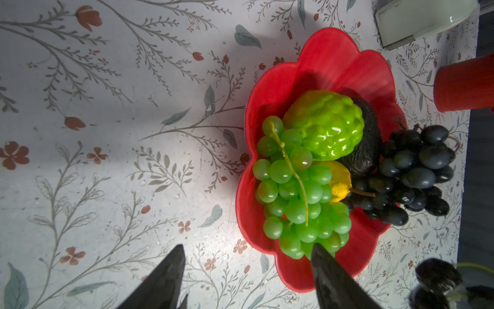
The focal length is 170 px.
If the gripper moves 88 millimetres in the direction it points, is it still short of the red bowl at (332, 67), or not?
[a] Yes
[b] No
a
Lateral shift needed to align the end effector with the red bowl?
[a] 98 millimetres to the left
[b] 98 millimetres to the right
b
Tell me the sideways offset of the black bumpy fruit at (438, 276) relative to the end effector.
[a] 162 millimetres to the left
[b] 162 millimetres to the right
b
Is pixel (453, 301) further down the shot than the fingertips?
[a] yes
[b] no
a
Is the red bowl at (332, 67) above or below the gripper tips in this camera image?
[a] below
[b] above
b
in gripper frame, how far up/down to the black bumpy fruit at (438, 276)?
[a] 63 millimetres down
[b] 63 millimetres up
a
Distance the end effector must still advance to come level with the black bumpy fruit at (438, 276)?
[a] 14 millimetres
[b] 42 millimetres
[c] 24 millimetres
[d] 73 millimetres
c
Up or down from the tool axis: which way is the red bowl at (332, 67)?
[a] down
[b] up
b
